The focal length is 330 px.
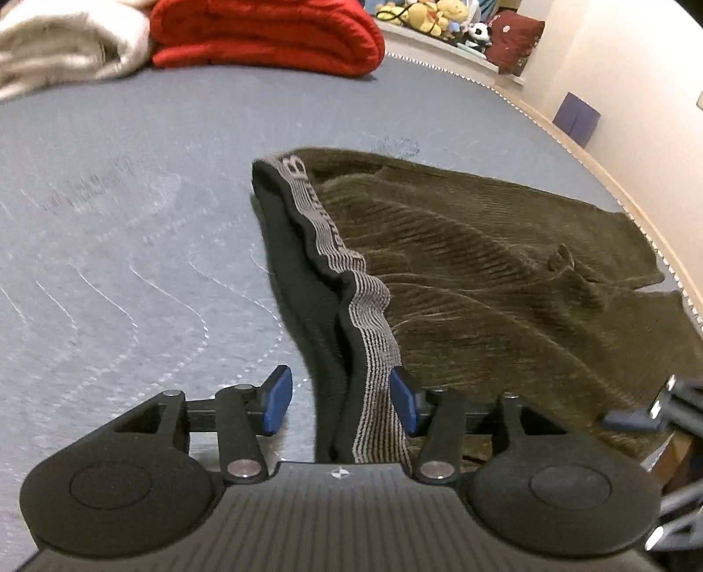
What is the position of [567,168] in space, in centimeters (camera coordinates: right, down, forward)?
(70.3, -40.6, 80.1)

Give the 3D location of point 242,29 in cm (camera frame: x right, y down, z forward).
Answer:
(-22.4, -59.0, 51.9)

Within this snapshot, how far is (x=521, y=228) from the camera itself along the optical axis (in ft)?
1.25

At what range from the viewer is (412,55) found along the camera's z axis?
3.758 feet

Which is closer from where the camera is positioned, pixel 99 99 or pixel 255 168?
pixel 255 168

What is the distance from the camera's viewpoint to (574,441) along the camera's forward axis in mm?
62

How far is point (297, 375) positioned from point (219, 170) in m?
0.24

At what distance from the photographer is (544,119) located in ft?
3.65

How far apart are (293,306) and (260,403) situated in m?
0.12

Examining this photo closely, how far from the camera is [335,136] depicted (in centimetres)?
43.7

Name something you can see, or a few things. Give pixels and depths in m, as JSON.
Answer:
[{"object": "blue-grey mattress", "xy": [131, 219], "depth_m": 0.245}, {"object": "folded red blanket", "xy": [263, 34], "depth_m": 0.547}]

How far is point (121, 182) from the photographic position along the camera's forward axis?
0.27 m

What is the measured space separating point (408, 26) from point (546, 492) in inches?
69.51

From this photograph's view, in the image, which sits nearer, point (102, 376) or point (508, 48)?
point (102, 376)

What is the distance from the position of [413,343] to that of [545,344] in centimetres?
12.3

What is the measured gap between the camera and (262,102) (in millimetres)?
474

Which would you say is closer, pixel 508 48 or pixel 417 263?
pixel 417 263

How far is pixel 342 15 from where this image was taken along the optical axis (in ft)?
1.77
